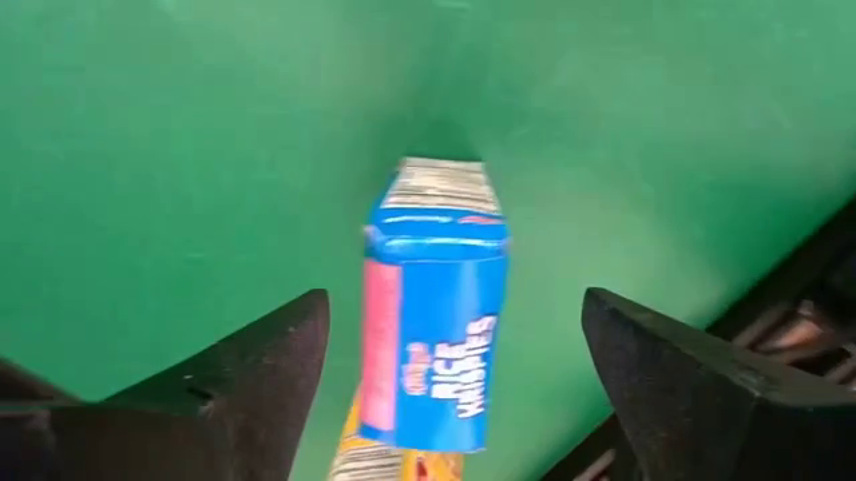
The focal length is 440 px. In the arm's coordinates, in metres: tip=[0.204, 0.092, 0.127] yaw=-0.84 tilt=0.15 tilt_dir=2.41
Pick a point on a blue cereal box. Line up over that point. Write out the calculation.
Blue cereal box: pixel (435, 267)
Where the gripper would land: (471, 296)
Gap right in the image ≈ -0.010 m
Gap up in the image ≈ 0.008 m
Image right, in the arm's axes = (cos(yaw), sin(yaw)) = (cos(-0.84), sin(-0.84)) = (0.667, -0.745)
Image up, in the arm's axes = (-sin(yaw), cos(yaw)) = (0.745, 0.667)
Move = gap right × image right + gap up × image up = -0.010 × (0.667, -0.745) + 0.008 × (0.745, 0.667) = (-0.001, 0.013) m
Target = tip + move = (0.204, 0.092) + (-0.001, 0.013) = (0.203, 0.105) m
Distance to move = √((-0.001)² + 0.013²) = 0.013 m
Lined up already (within 0.02 m)? 0.013 < 0.02, so yes
